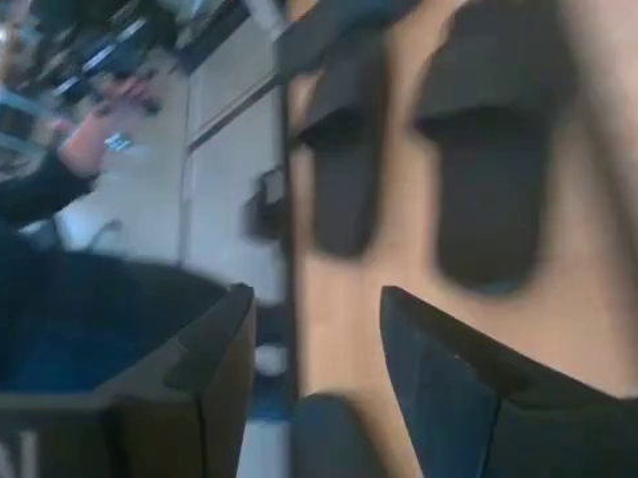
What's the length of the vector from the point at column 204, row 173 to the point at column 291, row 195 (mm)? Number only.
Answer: 2034
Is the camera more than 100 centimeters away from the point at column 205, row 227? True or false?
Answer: True
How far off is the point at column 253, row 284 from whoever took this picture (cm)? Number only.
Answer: 189.8
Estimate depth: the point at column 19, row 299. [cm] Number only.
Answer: 55.1
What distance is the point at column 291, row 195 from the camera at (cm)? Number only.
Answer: 53.8
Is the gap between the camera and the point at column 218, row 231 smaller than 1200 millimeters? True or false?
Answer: False
